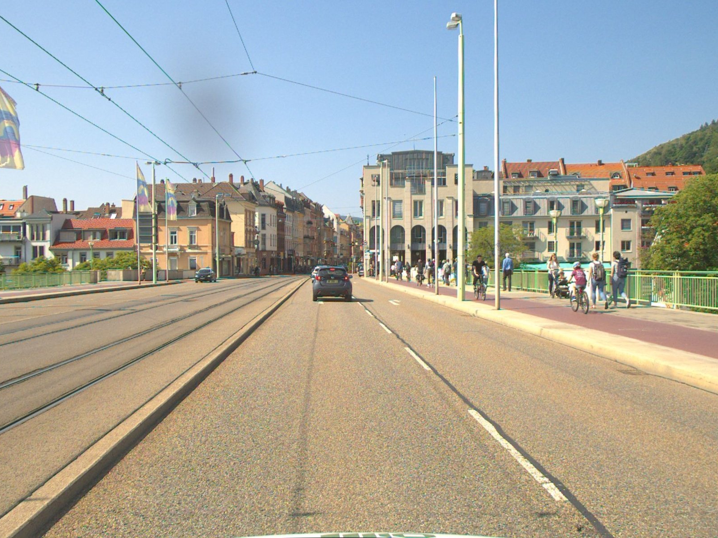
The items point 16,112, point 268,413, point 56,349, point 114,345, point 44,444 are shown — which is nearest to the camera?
point 44,444

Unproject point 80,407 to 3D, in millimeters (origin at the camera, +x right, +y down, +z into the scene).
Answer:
(-2808, 1337, 7246)

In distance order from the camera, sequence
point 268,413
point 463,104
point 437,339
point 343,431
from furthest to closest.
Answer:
point 463,104
point 437,339
point 268,413
point 343,431

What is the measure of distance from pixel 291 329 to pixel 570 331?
6425 millimetres

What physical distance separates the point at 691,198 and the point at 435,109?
120 ft

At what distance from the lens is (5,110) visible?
33781 millimetres

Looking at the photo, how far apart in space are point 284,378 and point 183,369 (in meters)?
1.39

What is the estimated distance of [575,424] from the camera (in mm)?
7078

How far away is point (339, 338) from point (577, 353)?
15.9 feet

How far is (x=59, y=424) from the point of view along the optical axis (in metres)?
6.53

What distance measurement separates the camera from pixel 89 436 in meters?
5.89

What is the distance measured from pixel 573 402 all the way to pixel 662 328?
7730 millimetres

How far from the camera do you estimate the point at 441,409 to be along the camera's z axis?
25.6ft

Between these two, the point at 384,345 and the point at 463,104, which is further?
the point at 463,104

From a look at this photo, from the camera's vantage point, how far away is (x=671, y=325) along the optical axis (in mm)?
15431

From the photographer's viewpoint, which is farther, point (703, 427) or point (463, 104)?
point (463, 104)

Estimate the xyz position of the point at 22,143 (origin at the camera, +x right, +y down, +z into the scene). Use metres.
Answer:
(-16.06, -5.69, 34.10)

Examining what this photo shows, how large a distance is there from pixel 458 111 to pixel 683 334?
1653 cm

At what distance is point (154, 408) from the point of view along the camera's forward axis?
7.16 meters

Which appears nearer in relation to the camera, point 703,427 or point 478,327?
point 703,427

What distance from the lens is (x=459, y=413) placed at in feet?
25.1

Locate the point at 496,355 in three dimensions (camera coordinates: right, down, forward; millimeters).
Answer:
(2366, 1420, 12511)

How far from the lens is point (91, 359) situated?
11.2 m
